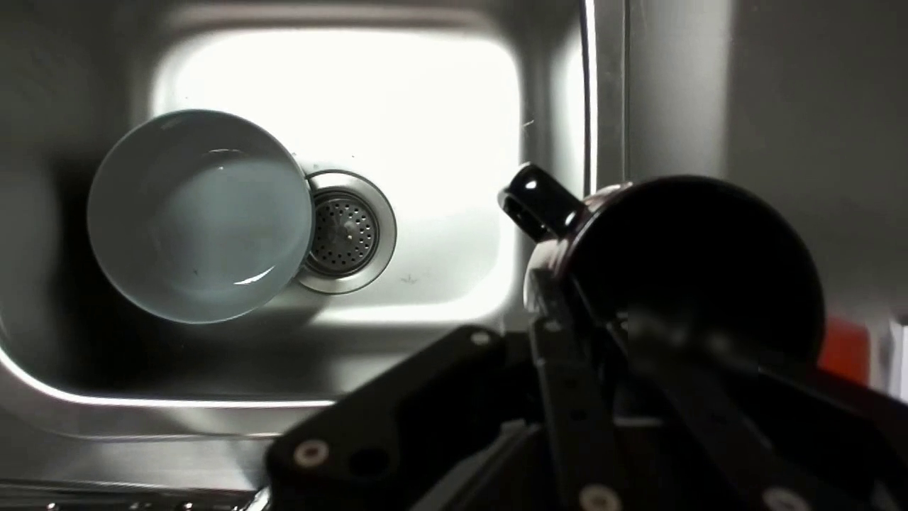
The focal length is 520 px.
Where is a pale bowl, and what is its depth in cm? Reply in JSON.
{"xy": [195, 220], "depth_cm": 49.1}
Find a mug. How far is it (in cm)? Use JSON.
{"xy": [703, 241], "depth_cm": 18.9}
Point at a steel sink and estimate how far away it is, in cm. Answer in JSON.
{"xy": [455, 270], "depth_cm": 50.5}
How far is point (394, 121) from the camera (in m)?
0.50
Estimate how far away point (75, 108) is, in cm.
44.1
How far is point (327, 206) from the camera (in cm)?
50.2
